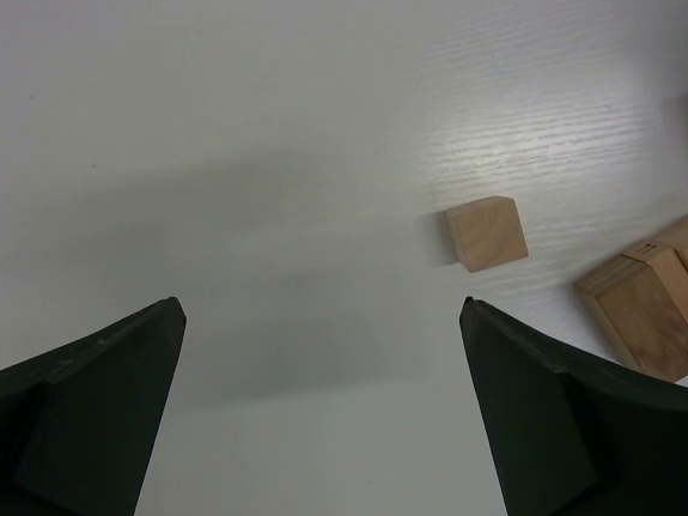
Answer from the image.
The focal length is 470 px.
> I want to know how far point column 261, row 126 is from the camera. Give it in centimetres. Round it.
Roughly 25 cm.
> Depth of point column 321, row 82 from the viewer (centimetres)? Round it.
It's about 24 cm away.
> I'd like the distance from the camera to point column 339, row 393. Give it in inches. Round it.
That's 11 in.
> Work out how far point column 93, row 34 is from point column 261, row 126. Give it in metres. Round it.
0.10 m
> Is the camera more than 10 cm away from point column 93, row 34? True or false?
true
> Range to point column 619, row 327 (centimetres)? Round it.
Looks like 23 cm.
